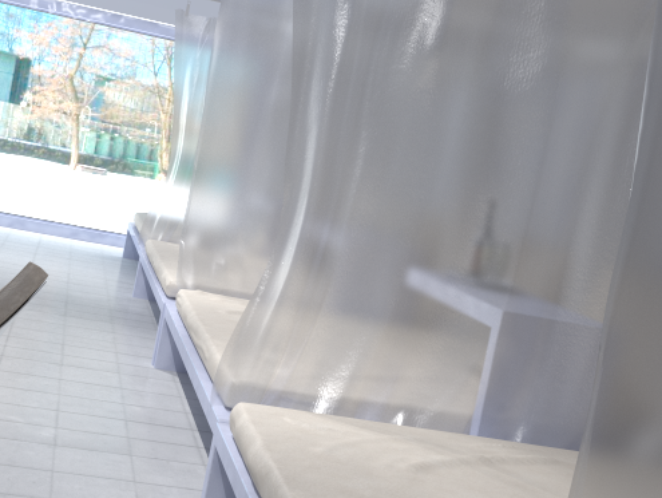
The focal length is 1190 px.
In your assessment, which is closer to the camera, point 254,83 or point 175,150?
point 254,83

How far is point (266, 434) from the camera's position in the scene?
2.92 m

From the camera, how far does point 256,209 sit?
18.2ft

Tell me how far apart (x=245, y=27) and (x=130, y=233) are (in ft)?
13.5

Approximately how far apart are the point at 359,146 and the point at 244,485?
1080mm

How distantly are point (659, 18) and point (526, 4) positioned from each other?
2.35 metres

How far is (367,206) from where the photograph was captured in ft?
11.2

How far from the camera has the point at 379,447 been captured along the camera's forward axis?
2.97 metres

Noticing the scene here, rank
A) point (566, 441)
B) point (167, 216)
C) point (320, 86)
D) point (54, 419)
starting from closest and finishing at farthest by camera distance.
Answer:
point (320, 86) < point (566, 441) < point (54, 419) < point (167, 216)

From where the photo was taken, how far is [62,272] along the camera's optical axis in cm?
817

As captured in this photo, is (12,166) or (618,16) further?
(12,166)

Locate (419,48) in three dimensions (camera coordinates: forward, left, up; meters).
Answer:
(3.37, -0.25, 0.57)

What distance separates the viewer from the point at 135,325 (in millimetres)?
6575

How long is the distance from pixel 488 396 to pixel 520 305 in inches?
11.3

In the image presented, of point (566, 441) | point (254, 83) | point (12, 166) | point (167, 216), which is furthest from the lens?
point (12, 166)

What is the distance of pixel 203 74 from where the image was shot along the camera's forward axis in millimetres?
7629

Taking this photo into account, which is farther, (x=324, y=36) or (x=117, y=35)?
(x=117, y=35)

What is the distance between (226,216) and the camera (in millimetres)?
5567

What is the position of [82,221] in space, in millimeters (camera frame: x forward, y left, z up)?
(12096, 2521, 279)

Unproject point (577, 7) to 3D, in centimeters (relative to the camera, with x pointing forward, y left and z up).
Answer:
(344, -72, 70)

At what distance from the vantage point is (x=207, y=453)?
4198 mm

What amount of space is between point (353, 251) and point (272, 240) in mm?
2183

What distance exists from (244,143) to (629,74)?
2.36m
